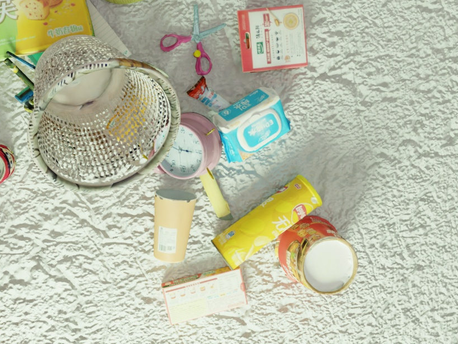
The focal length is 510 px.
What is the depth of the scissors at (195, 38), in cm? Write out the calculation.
Edge pixels: (162, 36), (211, 70)
True span across the line of sight ≈ 10.9 cm
Span in the image = √((211 − 162)² + (70 − 36)²) = 60 px
Distance from the camera = focal length × true span / span in the image = 510 × 10.9 / 60 = 92.7 cm
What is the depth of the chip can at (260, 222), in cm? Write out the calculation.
Edge pixels: (221, 255), (313, 187)
True span across the line of sight ≈ 21.5 cm
Span in the image = √((313 − 221)² + (255 − 187)²) = 114 px
Distance from the camera = focal length × true span / span in the image = 510 × 21.5 / 114 = 96.2 cm
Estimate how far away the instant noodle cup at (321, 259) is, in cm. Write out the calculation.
Edge pixels: (289, 228), (345, 289)
True span across the line of sight ≈ 15.7 cm
Span in the image = √((345 − 289)² + (289 − 228)²) = 83 px
Distance from the camera = focal length × true span / span in the image = 510 × 15.7 / 83 = 96.5 cm
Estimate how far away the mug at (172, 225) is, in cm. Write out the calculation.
Edge pixels: (177, 189), (163, 261)
True span across the line of sight ≈ 13.5 cm
Span in the image = √((177 − 163)² + (261 − 189)²) = 73 px
Distance from the camera = focal length × true span / span in the image = 510 × 13.5 / 73 = 94.3 cm
